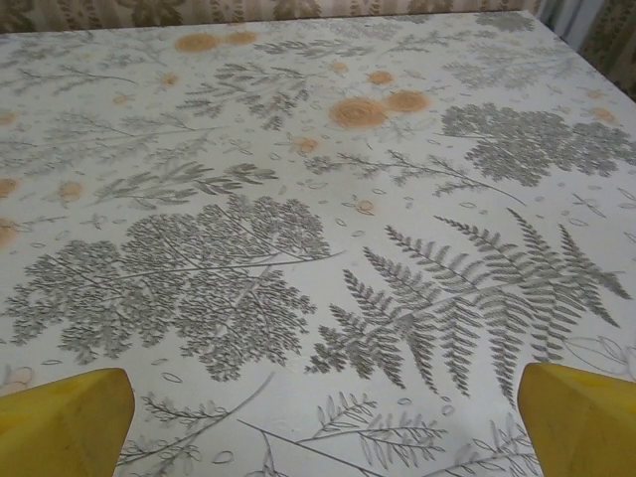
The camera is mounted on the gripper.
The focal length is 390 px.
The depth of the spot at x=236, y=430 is 14.6 centimetres.
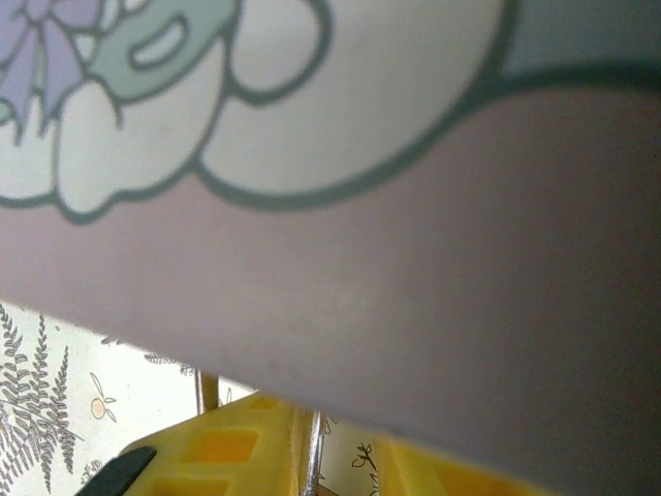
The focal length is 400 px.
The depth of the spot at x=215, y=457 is 7.0 centimetres.
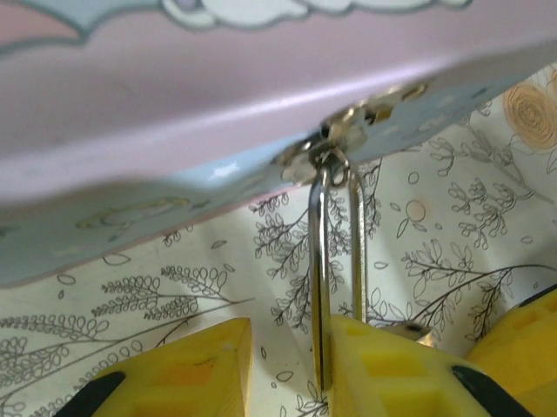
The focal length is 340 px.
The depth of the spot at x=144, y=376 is 6.3 centimetres.
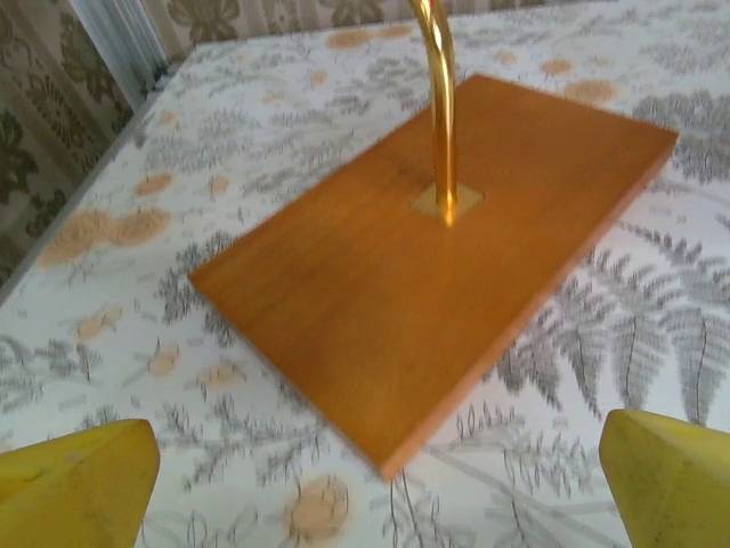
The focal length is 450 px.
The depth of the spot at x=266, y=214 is 24.4 centimetres.
